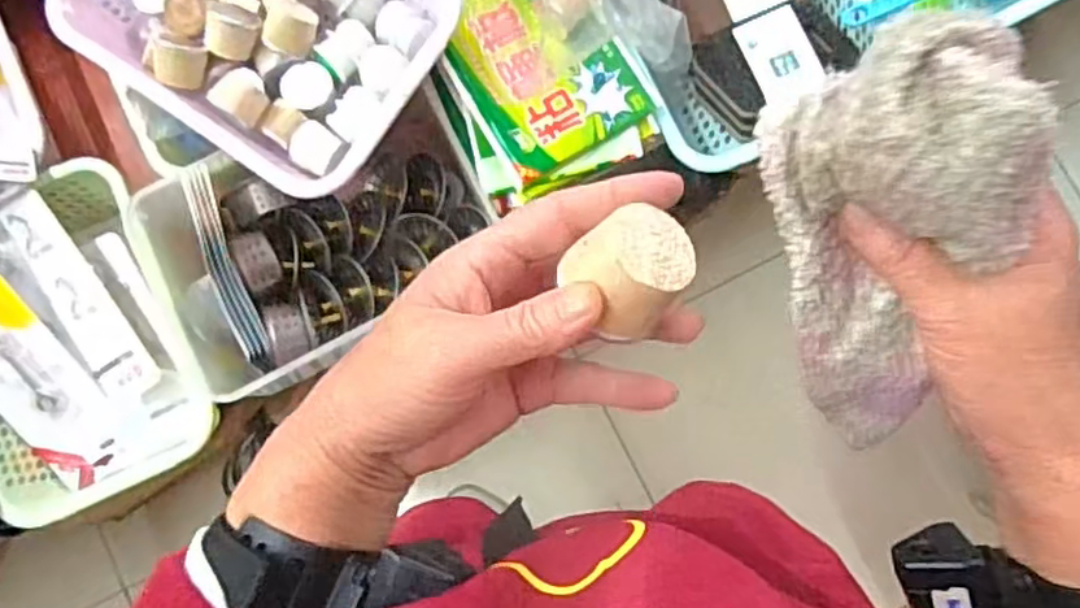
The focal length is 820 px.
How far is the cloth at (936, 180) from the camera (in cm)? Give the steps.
Endpoints: (901, 15), (901, 424)
Real size ≈ 15.6 cm
Size in pixels = 424 − 15 = 409 px
Depth = focal length × real size / size in pixels = 820 × 15.6 / 409 = 31.3 cm
